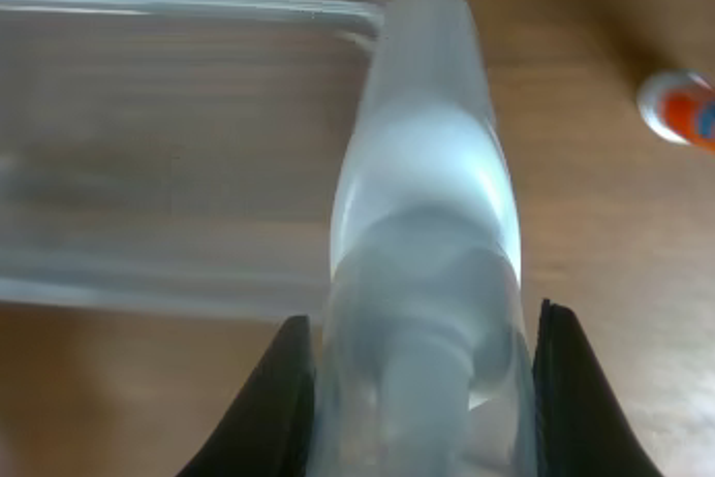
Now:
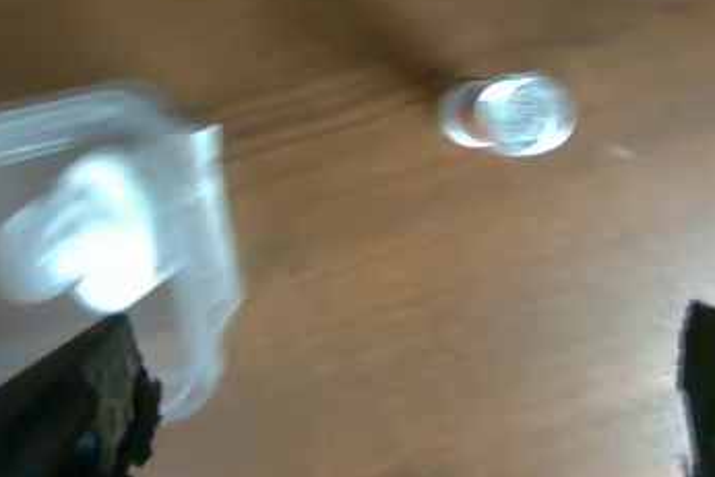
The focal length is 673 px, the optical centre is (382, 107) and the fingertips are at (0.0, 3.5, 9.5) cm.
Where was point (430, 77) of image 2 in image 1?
[641, 57]
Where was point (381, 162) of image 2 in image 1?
[570, 127]
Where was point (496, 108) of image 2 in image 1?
out of view
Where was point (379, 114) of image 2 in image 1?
[580, 79]
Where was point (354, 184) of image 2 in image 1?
[536, 138]
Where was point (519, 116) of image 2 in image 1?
out of view
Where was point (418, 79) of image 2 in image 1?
[627, 55]
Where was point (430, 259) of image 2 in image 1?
[586, 231]
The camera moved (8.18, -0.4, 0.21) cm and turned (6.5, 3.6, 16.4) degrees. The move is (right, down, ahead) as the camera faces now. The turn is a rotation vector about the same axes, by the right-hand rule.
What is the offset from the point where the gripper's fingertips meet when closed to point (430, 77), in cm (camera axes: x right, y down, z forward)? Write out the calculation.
In image 1: (641, 57)
Lens distortion: small
Without the rotation = (641, 57) rotated by (-6.5, -3.6, -16.4) degrees = (579, 70)
Disparity in x = 579 − 430 = 149 px
Pixels from centre = 579 − 382 = 197 px
Depth = (focal length × move right − pixels from centre × move ahead) ÷ disparity = (673 × 8.18 − 197 × 0.21) ÷ 149 = (5505.14 − 41.37) ÷ 149 = 5463.77 ÷ 149 = 36.7 cm
Right of the camera = (x − centre x) × depth ÷ focal length = (430 − 382) × 36.7 ÷ 673 = 2.6 cm
Down from the camera = (y − centre y) × depth ÷ focal length = (77 − 107) × 36.7 ÷ 673 = -1.6 cm
From the fingertips = (right, down, depth) − fingertips = (2.6, -1.6, 36.7) − (0.0, 3.5, 9.5) = (2.6, -5.1, 27.2) cm
Between the fingers? no
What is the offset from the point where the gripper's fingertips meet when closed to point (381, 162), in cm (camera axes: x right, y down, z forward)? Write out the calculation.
In image 1: (570, 127)
Lens distortion: small
Without the rotation = (570, 127) rotated by (-6.5, -3.6, -16.4) degrees = (535, 154)
Disparity in x = 535 − 381 = 154 px
Pixels from centre = 535 − 382 = 153 px
Depth = (focal length × move right − pixels from centre × move ahead) ÷ disparity = (673 × 8.18 − 153 × 0.21) ÷ 154 = (5505.14 − 32.13) ÷ 154 = 5473.01 ÷ 154 = 35.5 cm
Right of the camera = (x − centre x) × depth ÷ focal length = (381 − 382) × 35.5 ÷ 673 = -0.1 cm
Down from the camera = (y − centre y) × depth ÷ focal length = (162 − 107) × 35.5 ÷ 673 = 2.9 cm
From the fingertips = (right, down, depth) − fingertips = (-0.1, 2.9, 35.5) − (0.0, 3.5, 9.5) = (-0.1, -0.6, 26.0) cm
Between the fingers? no
